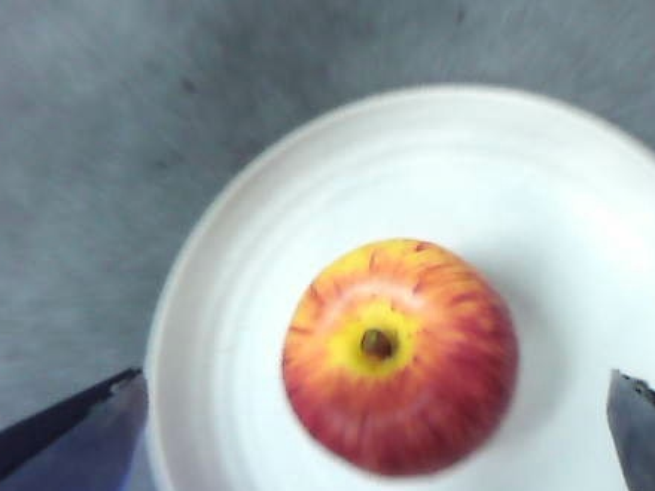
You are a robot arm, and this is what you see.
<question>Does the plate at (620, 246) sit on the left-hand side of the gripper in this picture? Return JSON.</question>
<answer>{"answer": false}</answer>
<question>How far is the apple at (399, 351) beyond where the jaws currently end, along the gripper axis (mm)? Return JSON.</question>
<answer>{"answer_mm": 42}</answer>
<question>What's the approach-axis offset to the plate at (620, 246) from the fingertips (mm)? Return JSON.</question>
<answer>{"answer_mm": 111}</answer>
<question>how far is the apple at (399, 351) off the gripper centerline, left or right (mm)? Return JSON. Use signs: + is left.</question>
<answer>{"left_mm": -2}</answer>
